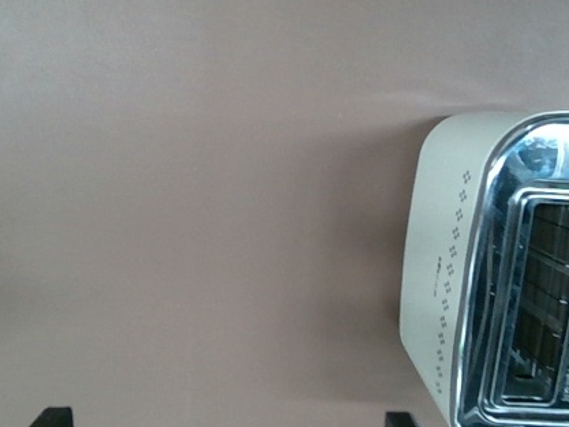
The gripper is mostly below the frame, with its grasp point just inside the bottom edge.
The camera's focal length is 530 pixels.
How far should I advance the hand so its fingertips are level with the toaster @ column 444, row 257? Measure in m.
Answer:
Around 0.225 meters
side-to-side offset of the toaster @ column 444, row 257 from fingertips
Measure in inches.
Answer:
Right 5.5 inches
